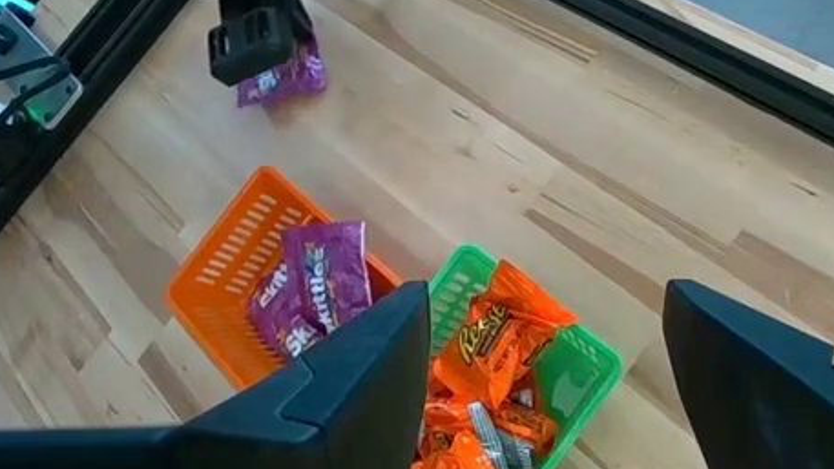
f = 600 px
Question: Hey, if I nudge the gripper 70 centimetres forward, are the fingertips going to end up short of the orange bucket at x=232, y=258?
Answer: No

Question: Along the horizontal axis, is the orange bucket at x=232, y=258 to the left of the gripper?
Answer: Yes

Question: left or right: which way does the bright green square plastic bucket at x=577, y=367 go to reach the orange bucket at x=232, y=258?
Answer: left

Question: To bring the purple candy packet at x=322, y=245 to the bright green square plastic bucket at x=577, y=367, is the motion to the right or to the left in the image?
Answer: right

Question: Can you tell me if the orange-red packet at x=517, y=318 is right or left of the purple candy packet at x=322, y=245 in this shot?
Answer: right

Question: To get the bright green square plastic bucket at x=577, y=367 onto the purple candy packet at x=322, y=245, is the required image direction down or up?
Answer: up

